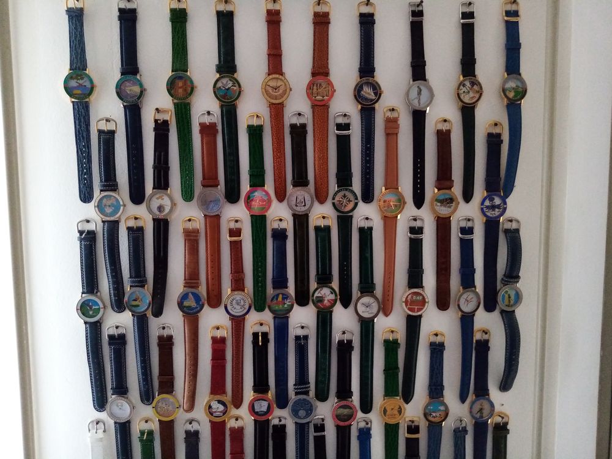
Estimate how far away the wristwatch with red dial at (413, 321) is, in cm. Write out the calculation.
Edge pixels: (414, 215), (412, 399)
Actual span ≈ 23.1 cm
Apparent span = √((414 - 412)² + (399 - 215)²) = 184 px
Focal length ≈ 460 px
Depth = focal length · actual span / apparent span = 460 · 23.1 / 184 = 57.8 cm
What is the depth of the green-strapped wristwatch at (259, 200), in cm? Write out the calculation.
Edge pixels: (258, 114), (258, 312)
Actual span ≈ 24.0 cm
Apparent span = 312 - 114 = 198 px
Depth = focal length · actual span / apparent span = 460 · 24.0 / 198 = 55.8 cm
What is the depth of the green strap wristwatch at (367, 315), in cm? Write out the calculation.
Edge pixels: (368, 217), (367, 414)
Actual span ≈ 24.5 cm
Apparent span = √((368 - 367)² + (414 - 217)²) = 197 px
Depth = focal length · actual span / apparent span = 460 · 24.5 / 197 = 57.2 cm
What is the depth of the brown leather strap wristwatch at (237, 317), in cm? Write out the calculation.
Edge pixels: (238, 218), (237, 409)
Actual span ≈ 23.5 cm
Apparent span = √((238 - 237)² + (409 - 218)²) = 191 px
Depth = focal length · actual span / apparent span = 460 · 23.5 / 191 = 56.6 cm
